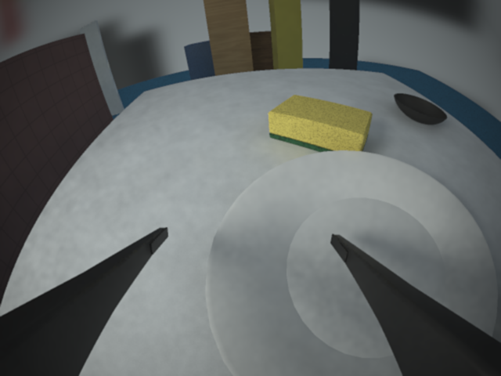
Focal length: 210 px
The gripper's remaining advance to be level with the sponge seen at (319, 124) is 9 centimeters.
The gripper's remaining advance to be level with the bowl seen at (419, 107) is 20 centimeters.
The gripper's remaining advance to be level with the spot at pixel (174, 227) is 4 centimeters.
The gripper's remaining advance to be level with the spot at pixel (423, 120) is 14 centimeters.
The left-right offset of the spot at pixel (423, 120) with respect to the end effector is 26 centimeters right.
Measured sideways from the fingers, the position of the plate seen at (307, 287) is 3 centimeters right.
